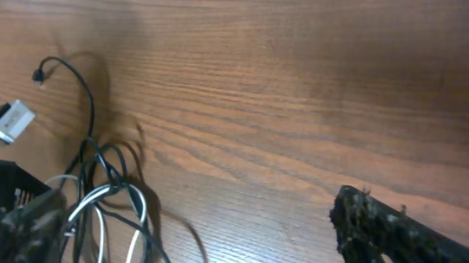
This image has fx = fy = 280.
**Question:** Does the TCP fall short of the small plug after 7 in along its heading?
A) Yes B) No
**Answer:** A

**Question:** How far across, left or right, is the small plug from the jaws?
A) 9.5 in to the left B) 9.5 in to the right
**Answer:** A

